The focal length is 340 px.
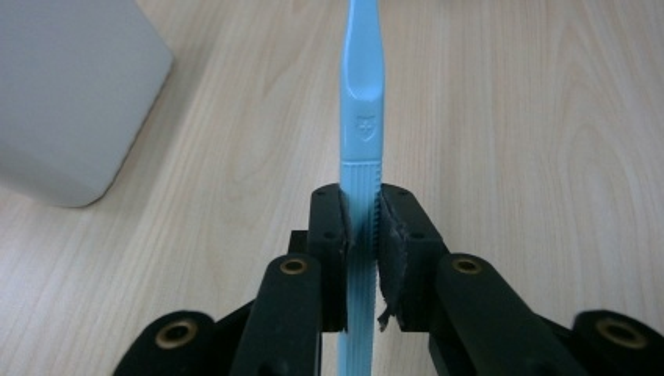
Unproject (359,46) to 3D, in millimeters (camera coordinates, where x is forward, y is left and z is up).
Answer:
(79, -6, 33)

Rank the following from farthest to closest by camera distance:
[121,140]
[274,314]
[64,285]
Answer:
1. [121,140]
2. [64,285]
3. [274,314]

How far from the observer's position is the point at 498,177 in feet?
0.60

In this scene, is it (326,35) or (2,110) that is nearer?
(2,110)

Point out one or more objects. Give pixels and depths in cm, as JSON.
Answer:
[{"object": "blue handle", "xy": [360, 94], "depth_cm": 8.1}, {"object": "grey bin", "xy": [71, 94], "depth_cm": 19.5}]

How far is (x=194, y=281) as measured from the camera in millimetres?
190

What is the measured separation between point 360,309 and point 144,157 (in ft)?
0.68

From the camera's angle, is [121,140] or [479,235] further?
[121,140]

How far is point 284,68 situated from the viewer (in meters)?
0.25

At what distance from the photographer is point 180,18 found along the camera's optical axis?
0.30m

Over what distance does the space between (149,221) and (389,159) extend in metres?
0.15

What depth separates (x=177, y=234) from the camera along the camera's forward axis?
20.6cm

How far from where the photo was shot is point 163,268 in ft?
0.65

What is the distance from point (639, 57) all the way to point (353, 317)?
23.1cm

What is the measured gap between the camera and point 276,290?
61 millimetres

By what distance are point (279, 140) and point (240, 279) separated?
3.56 inches

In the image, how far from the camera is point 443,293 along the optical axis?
0.207 ft

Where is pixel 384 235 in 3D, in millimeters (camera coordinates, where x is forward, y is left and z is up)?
(88, -14, -12)
